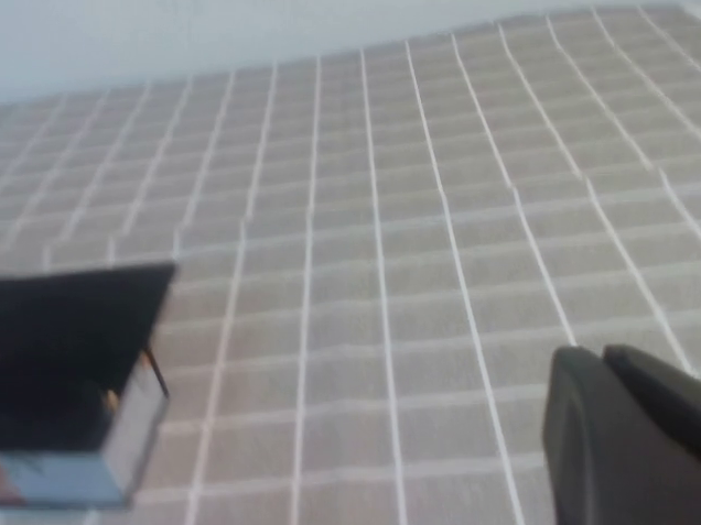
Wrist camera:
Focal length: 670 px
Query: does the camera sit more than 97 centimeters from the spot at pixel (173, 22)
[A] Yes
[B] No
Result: [B]
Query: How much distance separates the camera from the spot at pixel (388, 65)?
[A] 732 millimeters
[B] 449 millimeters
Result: [A]
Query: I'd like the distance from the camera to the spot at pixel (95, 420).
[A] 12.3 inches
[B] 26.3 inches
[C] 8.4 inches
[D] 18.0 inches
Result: [A]
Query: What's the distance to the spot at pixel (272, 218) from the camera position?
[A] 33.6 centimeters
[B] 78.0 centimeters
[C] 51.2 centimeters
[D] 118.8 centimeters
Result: [C]
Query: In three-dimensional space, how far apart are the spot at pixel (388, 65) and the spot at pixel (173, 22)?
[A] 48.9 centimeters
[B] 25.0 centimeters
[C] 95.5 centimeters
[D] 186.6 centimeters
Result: [B]
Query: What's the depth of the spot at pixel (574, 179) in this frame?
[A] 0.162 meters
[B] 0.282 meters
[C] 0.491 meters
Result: [C]
